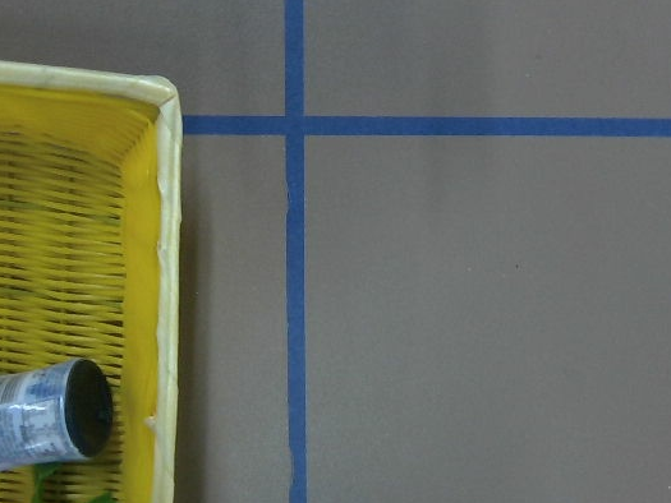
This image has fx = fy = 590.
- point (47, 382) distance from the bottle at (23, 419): 0.019 m
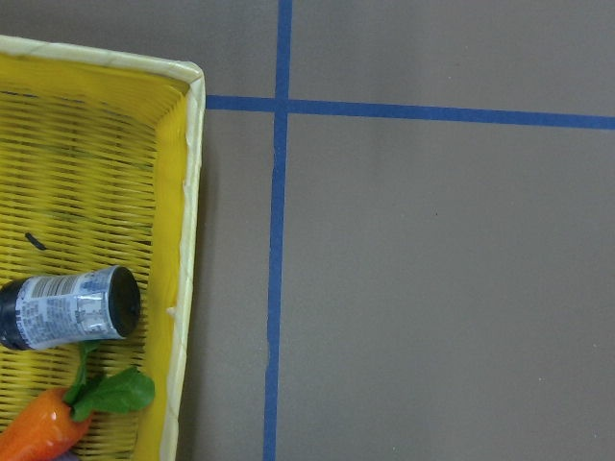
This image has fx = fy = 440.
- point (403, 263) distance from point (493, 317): 0.089 m
